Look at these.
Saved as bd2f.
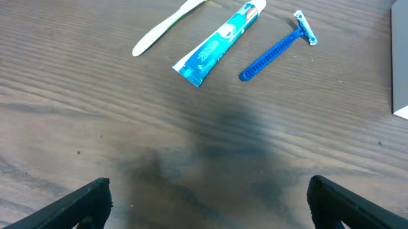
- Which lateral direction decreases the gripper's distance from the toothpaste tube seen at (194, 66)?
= left
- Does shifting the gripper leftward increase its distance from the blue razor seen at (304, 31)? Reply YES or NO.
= YES
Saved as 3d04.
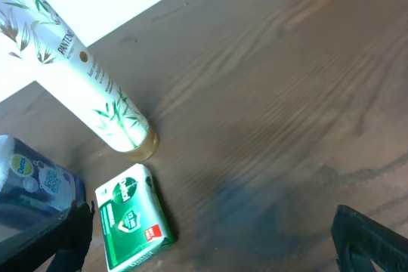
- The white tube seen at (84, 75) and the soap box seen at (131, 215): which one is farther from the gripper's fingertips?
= white tube
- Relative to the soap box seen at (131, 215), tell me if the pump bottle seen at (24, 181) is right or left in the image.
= left
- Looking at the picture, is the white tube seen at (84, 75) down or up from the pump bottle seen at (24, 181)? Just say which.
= up
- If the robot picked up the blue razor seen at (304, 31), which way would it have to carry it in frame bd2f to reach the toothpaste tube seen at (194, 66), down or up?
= down
